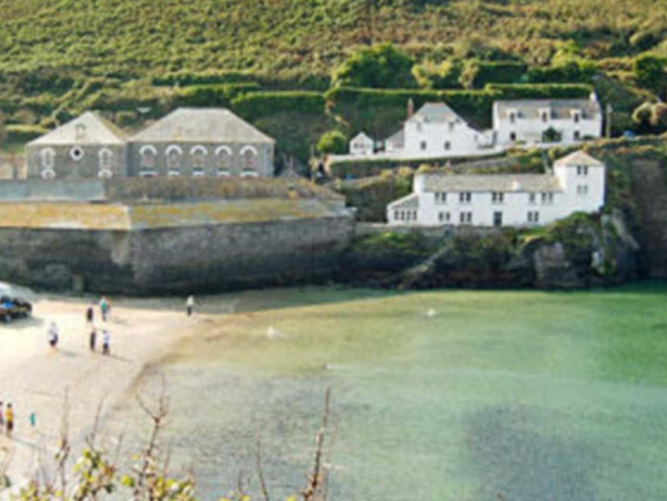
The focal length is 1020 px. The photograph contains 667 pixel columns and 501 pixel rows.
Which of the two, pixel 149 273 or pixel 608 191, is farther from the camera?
pixel 608 191

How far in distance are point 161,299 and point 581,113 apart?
25677mm

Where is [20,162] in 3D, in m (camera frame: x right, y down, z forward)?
(-15.94, -4.50, 52.93)

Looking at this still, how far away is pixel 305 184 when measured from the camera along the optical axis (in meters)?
45.8

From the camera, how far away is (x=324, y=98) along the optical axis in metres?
58.3

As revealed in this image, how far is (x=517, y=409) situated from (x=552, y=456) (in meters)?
3.44

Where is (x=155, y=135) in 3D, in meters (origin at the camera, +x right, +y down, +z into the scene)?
(-8.77, -5.66, 50.79)

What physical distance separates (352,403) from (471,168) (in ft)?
86.1

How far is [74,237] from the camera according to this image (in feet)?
126

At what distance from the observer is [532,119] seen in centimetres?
5303

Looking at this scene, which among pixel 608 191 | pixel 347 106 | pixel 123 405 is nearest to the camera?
pixel 123 405

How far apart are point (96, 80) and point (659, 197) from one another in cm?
3697

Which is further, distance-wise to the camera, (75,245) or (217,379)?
(75,245)

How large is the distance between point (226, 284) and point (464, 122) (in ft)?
63.7

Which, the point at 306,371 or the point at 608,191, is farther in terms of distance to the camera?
the point at 608,191

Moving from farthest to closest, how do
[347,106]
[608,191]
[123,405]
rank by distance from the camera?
[347,106] → [608,191] → [123,405]

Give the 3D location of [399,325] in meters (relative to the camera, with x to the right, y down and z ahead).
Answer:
(2.16, 2.43, 33.24)

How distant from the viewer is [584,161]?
44.7 metres

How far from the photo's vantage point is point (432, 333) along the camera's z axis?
31984 millimetres

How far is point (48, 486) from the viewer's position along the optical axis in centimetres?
698

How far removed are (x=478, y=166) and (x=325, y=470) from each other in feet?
135

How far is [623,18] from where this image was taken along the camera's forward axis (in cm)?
7172

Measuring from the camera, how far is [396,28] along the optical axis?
242 ft
